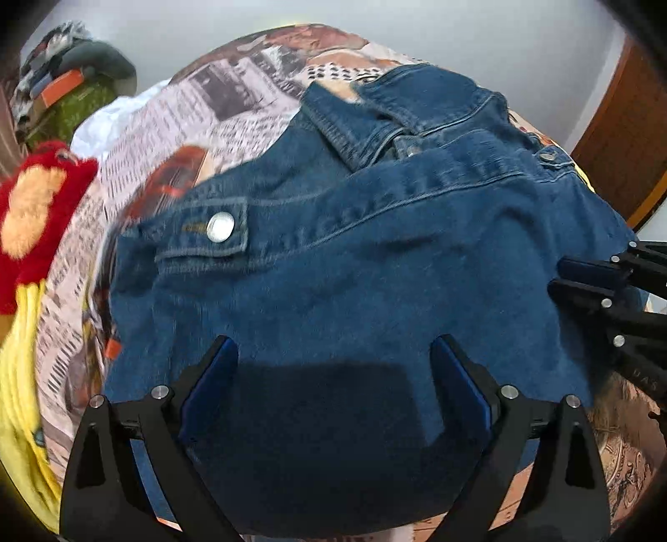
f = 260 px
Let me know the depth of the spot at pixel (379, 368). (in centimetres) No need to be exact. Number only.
11
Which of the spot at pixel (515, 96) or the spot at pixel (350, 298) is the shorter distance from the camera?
spot at pixel (350, 298)
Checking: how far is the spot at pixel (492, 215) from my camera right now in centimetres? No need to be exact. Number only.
13
